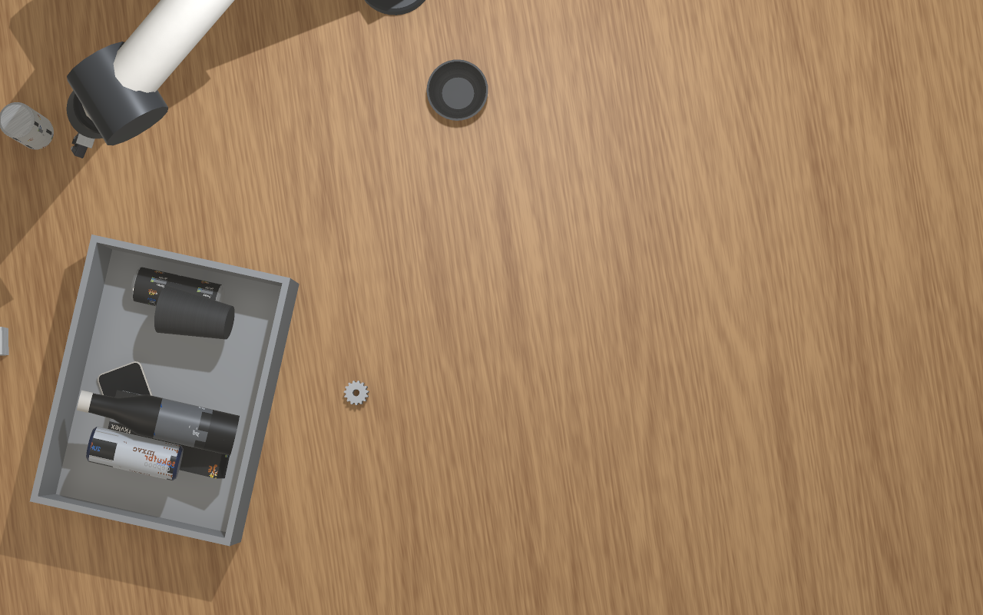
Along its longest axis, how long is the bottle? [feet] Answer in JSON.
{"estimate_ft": 0.8}
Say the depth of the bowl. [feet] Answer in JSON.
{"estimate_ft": 10.6}
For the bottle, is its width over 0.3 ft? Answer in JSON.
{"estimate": false}
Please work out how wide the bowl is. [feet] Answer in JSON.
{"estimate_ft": 0.3}
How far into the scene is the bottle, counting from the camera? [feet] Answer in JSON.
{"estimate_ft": 10.0}
